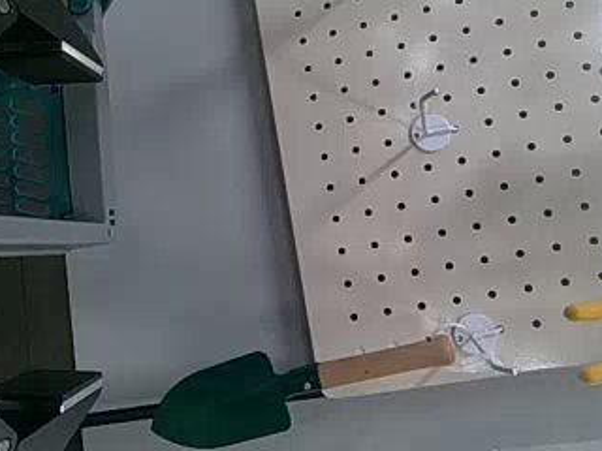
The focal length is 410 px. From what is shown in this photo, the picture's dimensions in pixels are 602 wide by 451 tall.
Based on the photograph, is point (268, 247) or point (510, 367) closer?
point (510, 367)

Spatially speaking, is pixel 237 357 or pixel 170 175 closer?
pixel 237 357

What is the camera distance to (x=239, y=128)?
1.383 ft

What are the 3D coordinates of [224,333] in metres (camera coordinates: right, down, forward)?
(-0.076, 0.107, 0.402)

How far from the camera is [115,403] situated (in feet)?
1.351

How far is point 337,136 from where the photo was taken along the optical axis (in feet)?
1.223

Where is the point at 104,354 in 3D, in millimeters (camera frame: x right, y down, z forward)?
(-205, 135, 420)

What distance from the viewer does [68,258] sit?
43.5 cm

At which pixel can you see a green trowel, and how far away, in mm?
(275, 389), 366 mm

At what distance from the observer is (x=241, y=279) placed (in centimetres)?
40.5

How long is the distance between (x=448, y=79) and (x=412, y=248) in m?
0.155

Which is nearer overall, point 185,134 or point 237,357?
point 237,357

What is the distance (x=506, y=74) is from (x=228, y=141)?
10.52 inches

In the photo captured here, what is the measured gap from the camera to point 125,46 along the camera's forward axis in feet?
1.486

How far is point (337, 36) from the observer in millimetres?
384

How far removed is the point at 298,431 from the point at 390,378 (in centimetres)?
10.4

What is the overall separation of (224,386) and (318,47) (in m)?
0.334

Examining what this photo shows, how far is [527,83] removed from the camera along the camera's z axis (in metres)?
0.351
